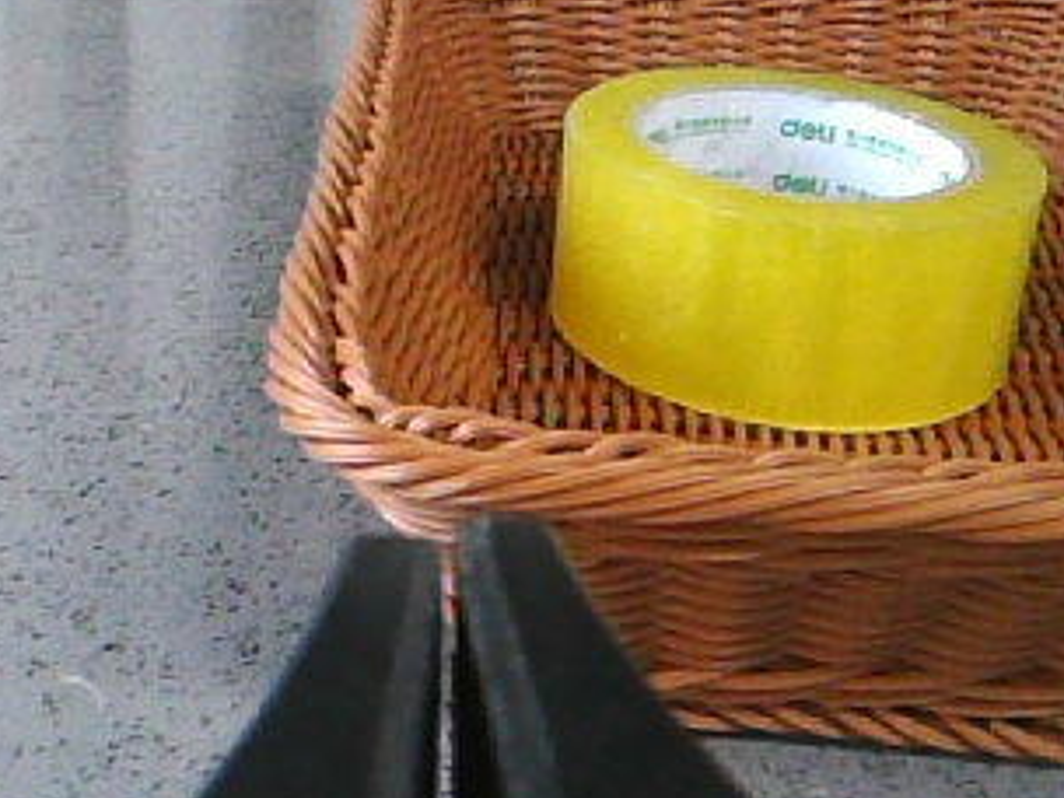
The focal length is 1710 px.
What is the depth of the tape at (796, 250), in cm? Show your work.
True span ~ 10.4 cm
Edges: (556, 222), (1022, 276)
Span in the image = sqrt((1022 - 556)**2 + (276 - 222)**2) = 469 px
Distance = focal length * true span / span in the image = 1710 * 10.4 / 469 = 37.9 cm
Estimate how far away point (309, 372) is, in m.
0.271
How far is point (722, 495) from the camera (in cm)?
24.7
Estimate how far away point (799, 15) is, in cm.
54.9
